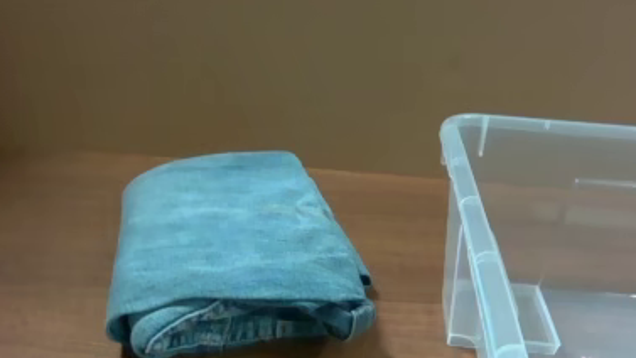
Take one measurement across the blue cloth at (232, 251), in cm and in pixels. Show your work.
Actual size ≈ 16.3 cm
Endpoints: (115, 265), (346, 239)
Size in the image = √((346 - 115)² + (265 - 239)²) = 232 px
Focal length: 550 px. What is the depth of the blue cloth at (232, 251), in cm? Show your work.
Depth = focal length × actual size / size in the image = 550 × 16.3 / 232 = 38.6 cm
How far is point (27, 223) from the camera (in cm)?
48.6
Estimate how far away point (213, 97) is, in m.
0.595
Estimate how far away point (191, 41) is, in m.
0.568
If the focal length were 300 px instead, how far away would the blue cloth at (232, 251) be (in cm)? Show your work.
Depth = focal length × actual size / size in the image = 300 × 16.3 / 232 = 21.1 cm
